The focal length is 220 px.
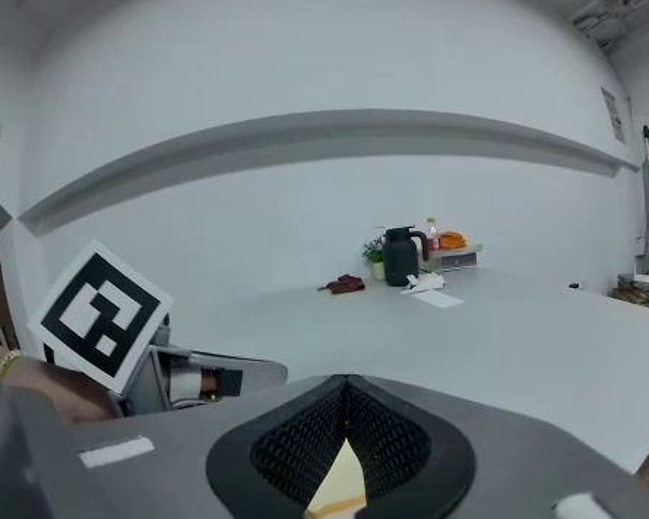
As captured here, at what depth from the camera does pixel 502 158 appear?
0.97m

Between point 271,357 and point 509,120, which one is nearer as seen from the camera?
point 271,357

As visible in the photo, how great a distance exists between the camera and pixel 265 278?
0.98m

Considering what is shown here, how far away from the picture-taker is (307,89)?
2.533ft

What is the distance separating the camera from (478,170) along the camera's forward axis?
0.97m

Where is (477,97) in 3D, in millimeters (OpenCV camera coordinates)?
(734, -812, 790)

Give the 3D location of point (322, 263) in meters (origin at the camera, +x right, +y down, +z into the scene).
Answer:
(-0.010, 0.020, 0.989)

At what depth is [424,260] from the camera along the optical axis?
2.414ft

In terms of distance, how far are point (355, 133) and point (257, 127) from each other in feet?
1.43

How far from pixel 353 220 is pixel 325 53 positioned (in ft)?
2.51

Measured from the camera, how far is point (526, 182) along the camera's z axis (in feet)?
3.24

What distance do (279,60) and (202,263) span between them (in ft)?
3.14

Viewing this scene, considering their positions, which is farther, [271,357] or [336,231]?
[336,231]

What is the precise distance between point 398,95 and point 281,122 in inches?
20.09

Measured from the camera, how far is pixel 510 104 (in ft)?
2.60

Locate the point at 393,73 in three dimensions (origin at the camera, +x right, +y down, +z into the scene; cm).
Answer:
(28.7, -82.5, 77.3)

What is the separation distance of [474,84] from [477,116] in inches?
7.89

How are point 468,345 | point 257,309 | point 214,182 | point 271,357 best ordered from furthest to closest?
point 214,182 > point 257,309 > point 271,357 > point 468,345

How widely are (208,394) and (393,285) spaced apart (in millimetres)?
744

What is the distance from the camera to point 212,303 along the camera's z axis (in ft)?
3.24

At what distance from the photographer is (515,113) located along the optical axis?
800mm

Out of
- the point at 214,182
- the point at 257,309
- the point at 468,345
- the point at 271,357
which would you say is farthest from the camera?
the point at 214,182

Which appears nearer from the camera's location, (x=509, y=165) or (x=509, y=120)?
(x=509, y=120)
